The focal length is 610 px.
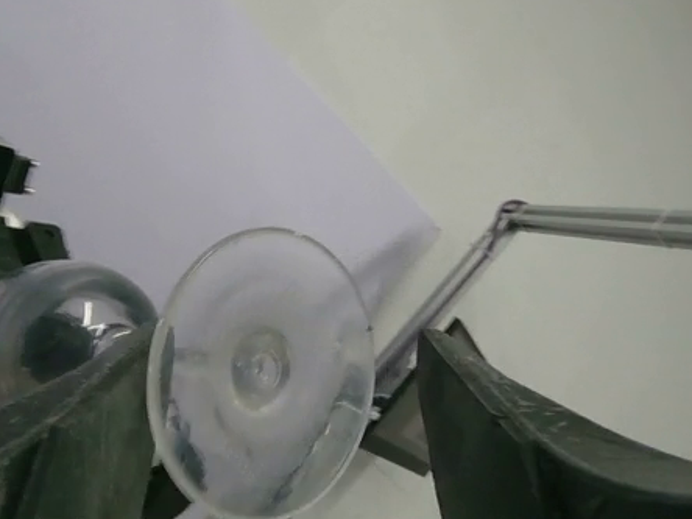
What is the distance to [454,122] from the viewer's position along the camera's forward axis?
1056 millimetres

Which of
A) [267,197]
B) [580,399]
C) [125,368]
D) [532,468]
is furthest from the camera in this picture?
[580,399]

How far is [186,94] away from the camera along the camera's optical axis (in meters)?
0.855

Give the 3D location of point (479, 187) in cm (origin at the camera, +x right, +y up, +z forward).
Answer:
(23.2, 12.6, 109.2)

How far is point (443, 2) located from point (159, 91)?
0.498 metres

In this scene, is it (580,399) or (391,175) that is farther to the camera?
(580,399)

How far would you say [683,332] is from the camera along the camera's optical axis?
133.4cm

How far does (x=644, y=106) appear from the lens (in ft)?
4.012

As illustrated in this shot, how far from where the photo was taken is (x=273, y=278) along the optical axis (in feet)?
0.443

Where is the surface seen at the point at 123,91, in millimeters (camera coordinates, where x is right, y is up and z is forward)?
(-308, 234, 822)

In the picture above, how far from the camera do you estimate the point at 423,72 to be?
40.22 inches

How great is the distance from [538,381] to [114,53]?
0.935 m

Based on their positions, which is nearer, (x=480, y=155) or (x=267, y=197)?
(x=267, y=197)

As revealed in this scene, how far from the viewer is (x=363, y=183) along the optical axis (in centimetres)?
98.4

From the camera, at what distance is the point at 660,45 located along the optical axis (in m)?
1.227

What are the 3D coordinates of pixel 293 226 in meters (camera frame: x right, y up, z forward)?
(-0.082, 0.051, 0.942)

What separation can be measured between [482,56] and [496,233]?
1.117 ft

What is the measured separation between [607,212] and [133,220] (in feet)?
2.008

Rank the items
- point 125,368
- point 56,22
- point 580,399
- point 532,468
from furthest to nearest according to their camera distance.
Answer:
point 580,399, point 56,22, point 125,368, point 532,468

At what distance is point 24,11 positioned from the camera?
766 mm

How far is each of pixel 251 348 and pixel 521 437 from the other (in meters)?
0.066

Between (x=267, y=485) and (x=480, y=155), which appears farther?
(x=480, y=155)

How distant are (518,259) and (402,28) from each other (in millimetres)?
458
